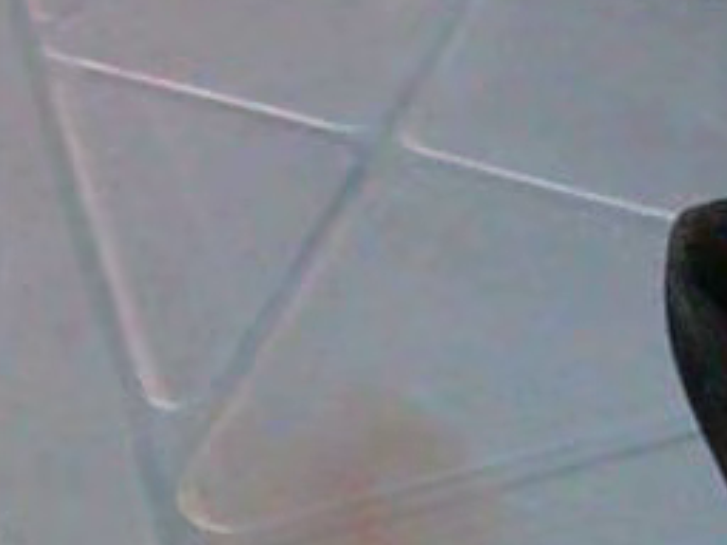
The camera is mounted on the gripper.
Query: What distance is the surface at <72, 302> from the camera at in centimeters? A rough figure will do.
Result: 21
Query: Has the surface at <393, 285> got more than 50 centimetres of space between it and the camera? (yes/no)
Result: no
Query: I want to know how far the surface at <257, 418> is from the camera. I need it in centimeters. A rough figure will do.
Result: 19
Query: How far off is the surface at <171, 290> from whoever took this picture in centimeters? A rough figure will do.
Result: 22
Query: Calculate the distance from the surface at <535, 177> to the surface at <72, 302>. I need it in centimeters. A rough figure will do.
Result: 10
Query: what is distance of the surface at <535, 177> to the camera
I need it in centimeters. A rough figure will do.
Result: 24
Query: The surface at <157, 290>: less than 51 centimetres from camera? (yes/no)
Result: yes
